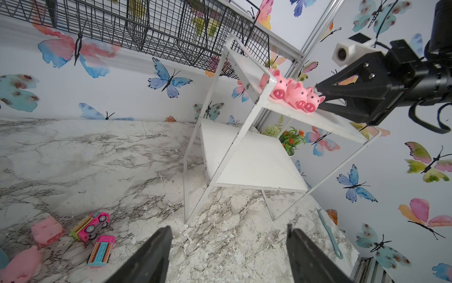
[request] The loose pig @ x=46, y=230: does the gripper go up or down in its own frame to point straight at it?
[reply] down
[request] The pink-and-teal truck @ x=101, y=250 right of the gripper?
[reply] no
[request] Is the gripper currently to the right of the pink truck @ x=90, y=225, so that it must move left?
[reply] yes
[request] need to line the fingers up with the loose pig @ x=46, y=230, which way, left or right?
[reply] left
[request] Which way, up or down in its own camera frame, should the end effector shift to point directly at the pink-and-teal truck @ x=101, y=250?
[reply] down
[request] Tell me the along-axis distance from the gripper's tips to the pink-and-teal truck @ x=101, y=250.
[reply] 99mm
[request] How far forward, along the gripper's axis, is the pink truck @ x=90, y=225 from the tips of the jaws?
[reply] 130mm
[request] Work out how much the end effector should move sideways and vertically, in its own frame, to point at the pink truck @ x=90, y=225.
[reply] 249mm to the left, 162mm down
